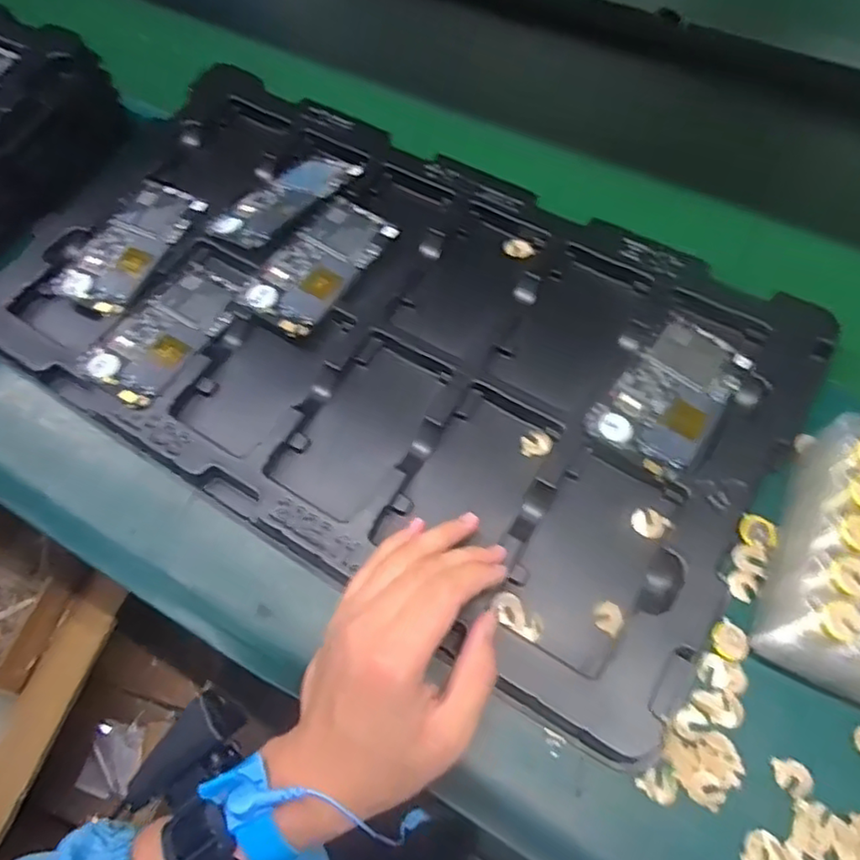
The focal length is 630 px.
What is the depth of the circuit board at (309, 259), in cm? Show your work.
Endpoints: (368, 210), (267, 322)
True size: about 11.5 cm
Apparent size = sqrt((368 - 267)^2 + (322 - 210)^2) = 151 px
Distance from the camera = focal length * true size / apparent size = 630 * 11.5 / 151 = 48.0 cm
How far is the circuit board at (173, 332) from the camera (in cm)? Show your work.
Endpoints: (231, 266), (106, 392)
True size: about 13.0 cm
Apparent size = sqrt((231 - 106)^2 + (392 - 266)^2) = 177 px
Distance from the camera = focal length * true size / apparent size = 630 * 13.0 / 177 = 46.3 cm
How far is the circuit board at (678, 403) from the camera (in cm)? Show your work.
Endpoints: (711, 330), (624, 451)
True size: about 9.9 cm
Apparent size = sqrt((711 - 624)^2 + (451 - 330)^2) = 149 px
Distance from the camera = focal length * true size / apparent size = 630 * 9.9 / 149 = 41.9 cm
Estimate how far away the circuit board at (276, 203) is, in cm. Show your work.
Endpoints: (207, 234), (362, 168)
True size: about 13.5 cm
Apparent size = sqrt((362 - 207)^2 + (234 - 168)^2) = 168 px
Distance from the camera = focal length * true size / apparent size = 630 * 13.5 / 168 = 50.6 cm
